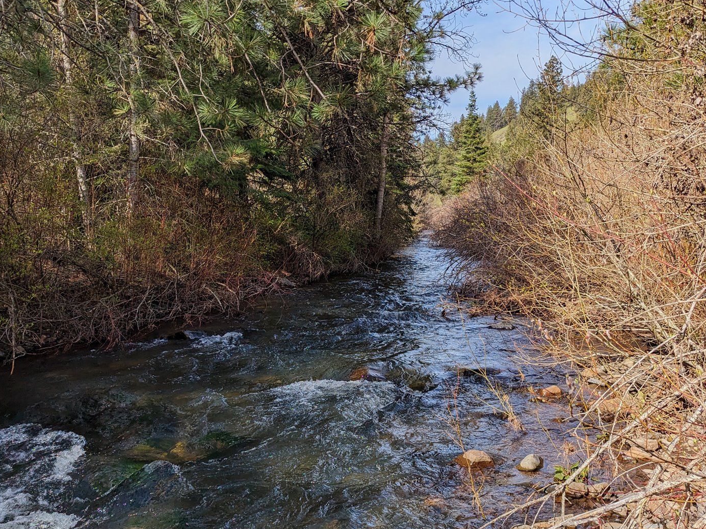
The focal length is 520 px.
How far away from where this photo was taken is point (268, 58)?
297 inches

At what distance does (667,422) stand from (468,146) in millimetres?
44993

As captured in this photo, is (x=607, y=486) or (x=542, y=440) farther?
(x=542, y=440)

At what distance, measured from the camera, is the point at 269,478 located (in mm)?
4684

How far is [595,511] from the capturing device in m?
2.11

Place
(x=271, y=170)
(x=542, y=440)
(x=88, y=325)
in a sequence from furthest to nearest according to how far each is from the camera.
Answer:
(x=271, y=170)
(x=88, y=325)
(x=542, y=440)

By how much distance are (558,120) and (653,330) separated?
3.33 metres

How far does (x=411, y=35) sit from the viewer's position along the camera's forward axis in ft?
38.0

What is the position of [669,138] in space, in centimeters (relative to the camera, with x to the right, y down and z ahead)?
(183, -72, 315)

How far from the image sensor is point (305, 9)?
541cm

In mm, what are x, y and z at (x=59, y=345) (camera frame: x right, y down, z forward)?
(-4561, 1276, 7967)

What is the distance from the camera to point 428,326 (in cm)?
1008

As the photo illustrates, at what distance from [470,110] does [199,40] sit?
4303cm

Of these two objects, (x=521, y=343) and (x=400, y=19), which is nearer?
(x=400, y=19)

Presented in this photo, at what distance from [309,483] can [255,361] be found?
3.54 metres

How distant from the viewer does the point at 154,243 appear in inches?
377

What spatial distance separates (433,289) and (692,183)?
1006 centimetres

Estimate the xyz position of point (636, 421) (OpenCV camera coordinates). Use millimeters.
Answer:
(1327, 741, 2446)

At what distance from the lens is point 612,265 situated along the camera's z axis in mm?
5342

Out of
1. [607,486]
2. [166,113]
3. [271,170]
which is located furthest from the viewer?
[271,170]

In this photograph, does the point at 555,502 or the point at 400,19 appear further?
the point at 400,19

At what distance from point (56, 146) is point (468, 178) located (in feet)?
94.2

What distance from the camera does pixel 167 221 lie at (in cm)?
1039
